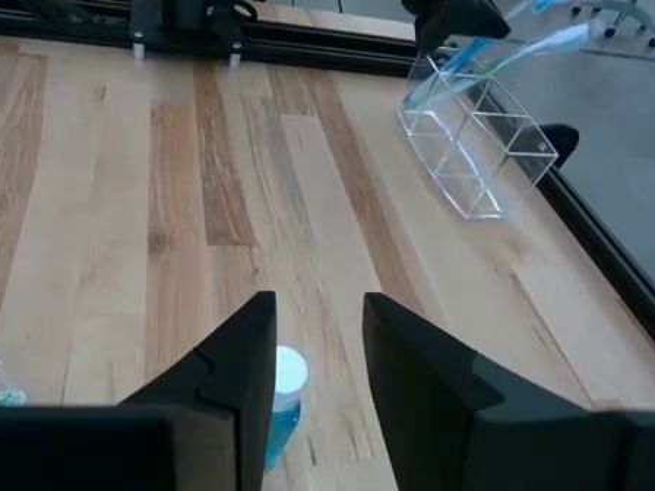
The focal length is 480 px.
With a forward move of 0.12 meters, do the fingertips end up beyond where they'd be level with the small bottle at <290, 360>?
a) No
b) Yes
b
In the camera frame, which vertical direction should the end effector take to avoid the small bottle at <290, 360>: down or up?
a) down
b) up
b
